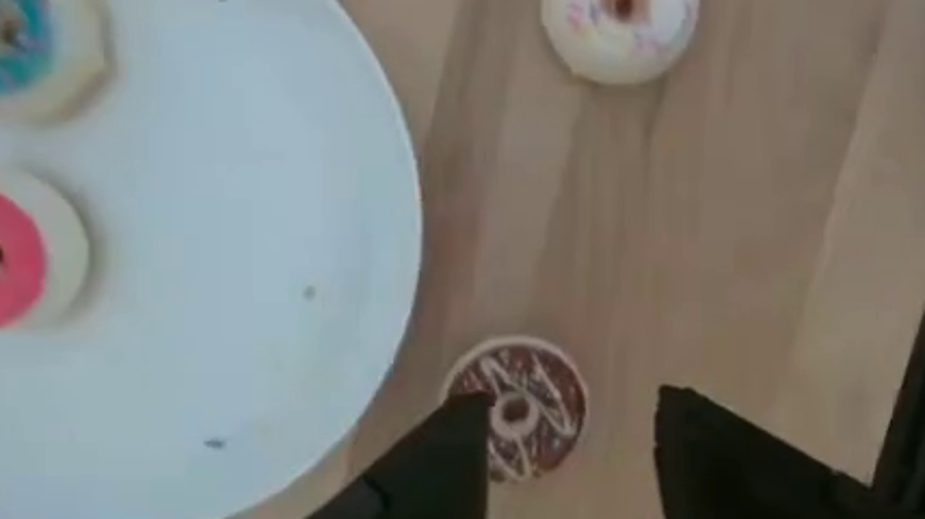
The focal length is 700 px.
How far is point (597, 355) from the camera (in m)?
0.25
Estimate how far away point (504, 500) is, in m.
0.25
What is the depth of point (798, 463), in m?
0.08
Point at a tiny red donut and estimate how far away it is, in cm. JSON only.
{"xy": [517, 366], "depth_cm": 23.1}
